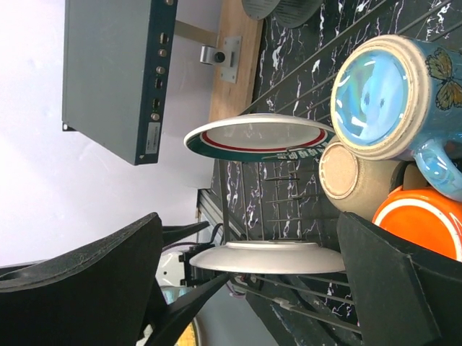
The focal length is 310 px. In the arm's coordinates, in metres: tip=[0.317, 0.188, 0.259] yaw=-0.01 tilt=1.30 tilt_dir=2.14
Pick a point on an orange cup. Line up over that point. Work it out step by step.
Orange cup: at (455, 228)
Where the gripper would land: (418, 206)
Error right in the image ≈ 0.023 m
Error up in the image ≈ -0.013 m
Image right, in the arm's axes = (cos(yaw), sin(yaw)) = (cos(-0.01), sin(-0.01)) = (1.000, -0.010)
Image up, in the arm's axes = (-sin(yaw), cos(yaw)) = (0.010, 1.000)
Move = error right × image right + error up × image up = 0.023 × (1.000, -0.010) + (-0.013) × (0.010, 1.000) = (0.023, -0.013) m
Goal = tip + move = (0.317, 0.188) + (0.023, -0.013) = (0.340, 0.175) m
Length of the move = √(0.023² + (-0.013)²) = 0.026 m
Lined up already (within 0.02 m)? 0.026 ≥ 0.02, so no
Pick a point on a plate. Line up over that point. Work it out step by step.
Plate: at (253, 137)
Where the gripper would land: (418, 206)
Error right in the image ≈ -0.242 m
Error up in the image ≈ 0.090 m
Image right, in the arm's axes = (cos(yaw), sin(yaw)) = (cos(-0.01), sin(-0.01)) = (1.000, -0.010)
Image up, in the arm's axes = (-sin(yaw), cos(yaw)) = (0.010, 1.000)
Move = error right × image right + error up × image up = -0.242 × (1.000, -0.010) + 0.090 × (0.010, 1.000) = (-0.241, 0.092) m
Goal = tip + move = (0.317, 0.188) + (-0.241, 0.092) = (0.076, 0.280) m
Length of the move = √((-0.241)² + 0.092²) = 0.258 m
Lined up already (within 0.02 m)? 0.258 ≥ 0.02, so no
